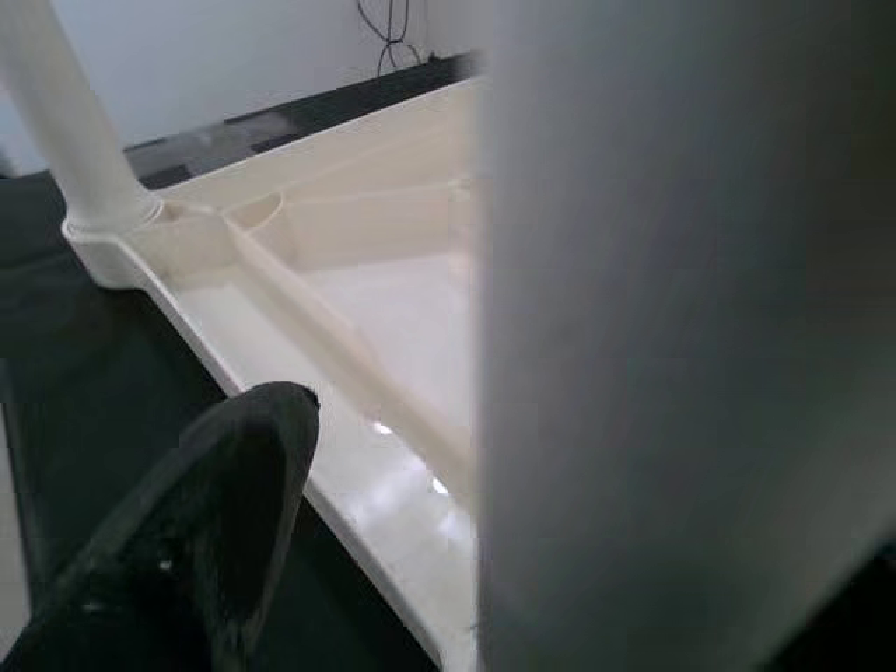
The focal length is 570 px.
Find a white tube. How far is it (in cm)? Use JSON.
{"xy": [63, 115], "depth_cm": 27.2}
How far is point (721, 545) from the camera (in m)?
0.072
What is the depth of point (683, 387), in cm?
7.4
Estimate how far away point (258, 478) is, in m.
0.077
